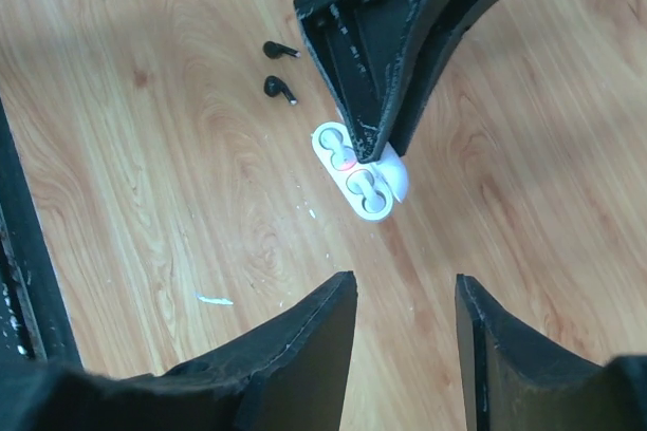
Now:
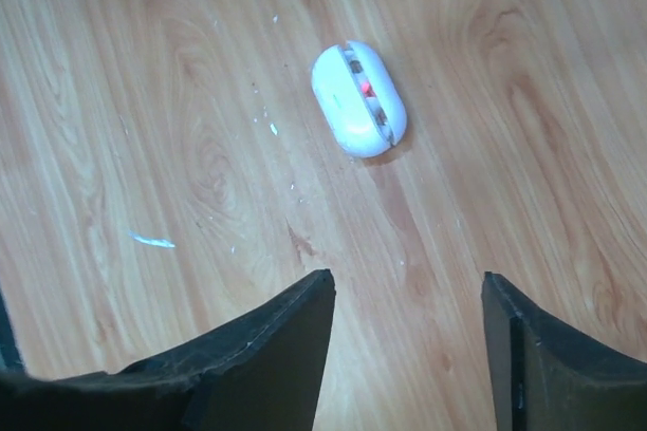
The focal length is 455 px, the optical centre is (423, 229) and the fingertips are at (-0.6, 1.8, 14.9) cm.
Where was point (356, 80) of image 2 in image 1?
[376, 180]
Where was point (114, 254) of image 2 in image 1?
[181, 311]
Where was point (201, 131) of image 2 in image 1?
[254, 215]
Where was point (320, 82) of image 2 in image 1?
[350, 181]
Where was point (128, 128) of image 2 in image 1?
[194, 214]
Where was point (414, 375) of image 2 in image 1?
[424, 392]
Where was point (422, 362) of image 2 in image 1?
[429, 382]
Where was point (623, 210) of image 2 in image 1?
[559, 266]
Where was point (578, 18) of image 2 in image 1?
[522, 140]
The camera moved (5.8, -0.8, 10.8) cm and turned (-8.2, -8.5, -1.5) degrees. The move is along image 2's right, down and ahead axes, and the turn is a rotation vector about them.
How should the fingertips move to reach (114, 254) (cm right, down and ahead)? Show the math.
In image 1: (181, 311)
Lens distortion: small
With the camera's turn undone = (181, 311) rotated by (8.2, 8.5, 1.5) degrees = (263, 237)
Parallax in x = 263 − 114 = 149 px
Pixels from centre = 263 − 423 = -160 px
Depth = (focal length × move right − pixels from centre × move ahead) ÷ parallax = (455 × 5.8 − (-160) × 10.8) ÷ 149 = (2639 − (-1728)) ÷ 149 = 4367 ÷ 149 = 29.3 cm
Right of the camera ≈ -20.1 cm
Down from the camera ≈ 1.6 cm
Offset = (right, down, depth) − fingertips = (-20.1, 1.6, 29.3) − (-0.6, 1.8, 14.9) = (-19.5, -0.2, 14.4) cm
If I closed now, would that point be between the fingertips? no
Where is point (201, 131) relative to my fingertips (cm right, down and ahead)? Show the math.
In image 1: (254, 215)
Lens distortion: small
With the camera's turn undone = (254, 215) rotated by (8.2, 8.5, 1.5) degrees = (327, 148)
Parallax in x = 327 − 201 = 126 px
Pixels from centre = 327 − 423 = -96 px
Depth = (focal length × move right − pixels from centre × move ahead) ÷ parallax = (455 × 5.8 − (-96) × 10.8) ÷ 126 = (2639 − (-1036.8)) ÷ 126 = 3675.8 ÷ 126 = 29.2 cm
Right of the camera ≈ -14.4 cm
Down from the camera ≈ -6.4 cm
Offset = (right, down, depth) − fingertips = (-14.4, -6.4, 29.2) − (-0.6, 1.8, 14.9) = (-13.8, -8.2, 14.3) cm
If I closed now, would that point be between the fingertips? no
